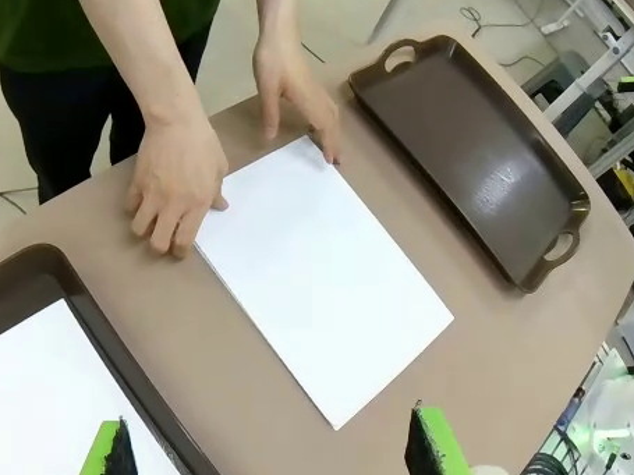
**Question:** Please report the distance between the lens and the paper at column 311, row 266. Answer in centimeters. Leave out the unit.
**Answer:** 56.4

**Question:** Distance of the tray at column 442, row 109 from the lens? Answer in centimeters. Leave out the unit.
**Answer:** 70.5

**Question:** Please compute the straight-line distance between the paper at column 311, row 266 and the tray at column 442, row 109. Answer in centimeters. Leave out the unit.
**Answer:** 36.1

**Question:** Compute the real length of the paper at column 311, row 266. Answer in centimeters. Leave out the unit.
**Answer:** 29.9

